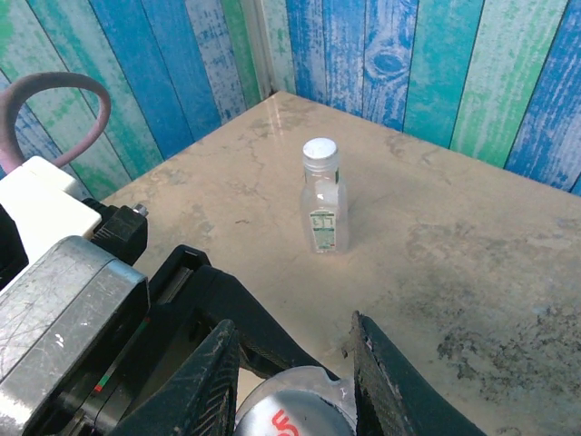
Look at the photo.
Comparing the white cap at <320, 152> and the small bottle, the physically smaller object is the white cap.
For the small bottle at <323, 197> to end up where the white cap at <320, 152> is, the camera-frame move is 1 cm to the left, 5 cm up and 3 cm back.
